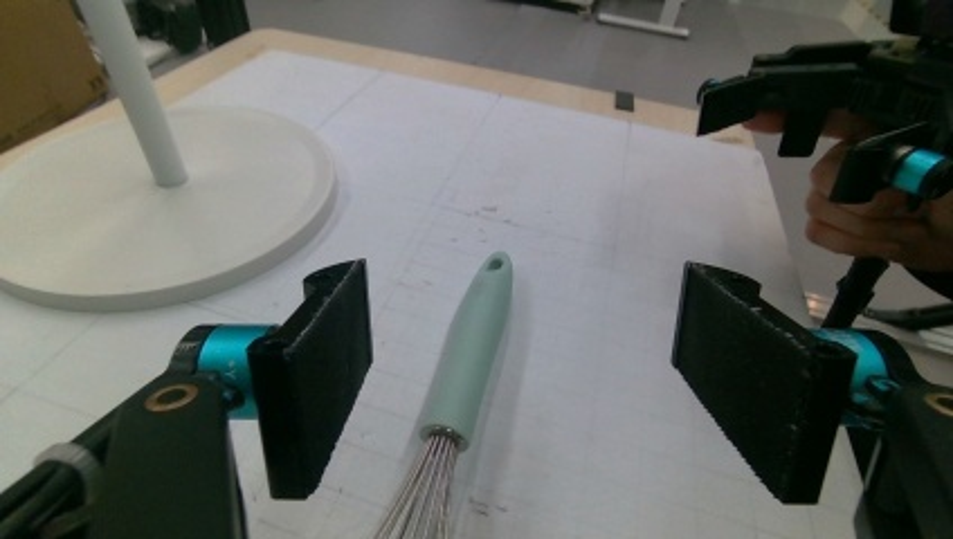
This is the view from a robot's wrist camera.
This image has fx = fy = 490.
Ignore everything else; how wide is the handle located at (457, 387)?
1.0 inches
